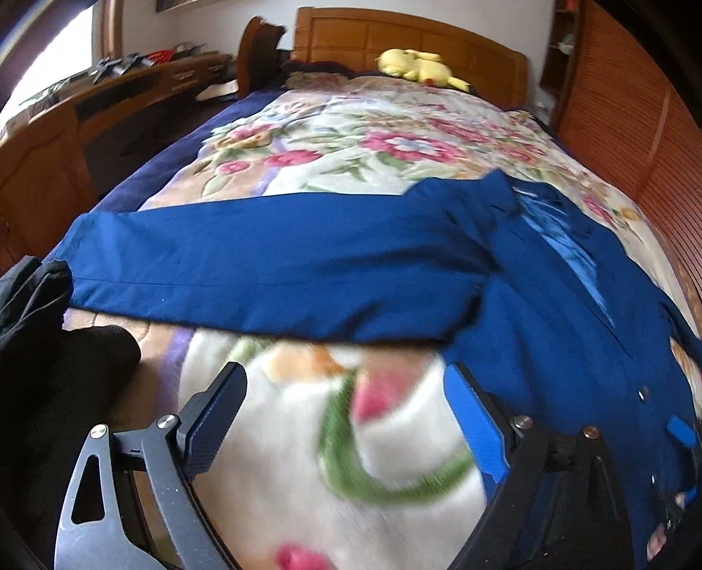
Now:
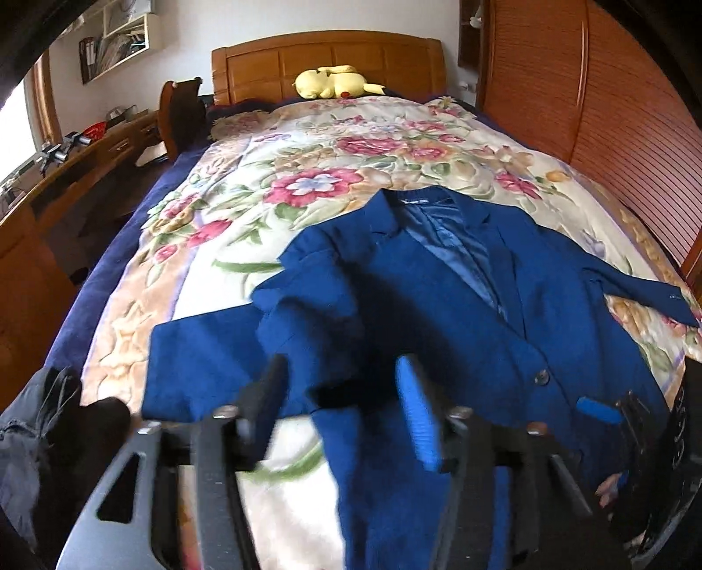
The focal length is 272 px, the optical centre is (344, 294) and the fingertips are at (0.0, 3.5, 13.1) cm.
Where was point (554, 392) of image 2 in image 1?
[652, 409]
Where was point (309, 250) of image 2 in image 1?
[434, 198]
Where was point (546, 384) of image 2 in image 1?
[646, 400]
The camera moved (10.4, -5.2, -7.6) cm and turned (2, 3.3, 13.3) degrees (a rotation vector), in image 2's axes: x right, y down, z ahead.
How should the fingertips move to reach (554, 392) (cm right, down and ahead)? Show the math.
Match in image 1: (652, 409)
Lens distortion: too large to triangulate
Depth ≈ 19.9 cm
Right of the camera ≈ 21.3 cm
Down from the camera ≈ 9.9 cm
From the fingertips = (right, down, depth) - fingertips = (21.3, 9.9, 19.9) - (0.0, 3.5, 13.1) = (21.3, 6.4, 6.8) cm
Is that point where the fingertips would close? no
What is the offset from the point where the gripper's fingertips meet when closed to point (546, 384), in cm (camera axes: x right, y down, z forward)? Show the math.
Match in image 1: (646, 400)
Lens distortion: too large to triangulate
Depth ≈ 20.8 cm
Right of the camera ≈ 20.7 cm
Down from the camera ≈ 9.2 cm
From the fingertips = (right, down, depth) - fingertips = (20.7, 9.2, 20.8) - (0.0, 3.5, 13.1) = (20.7, 5.7, 7.7) cm
Is that point where the fingertips would close? no
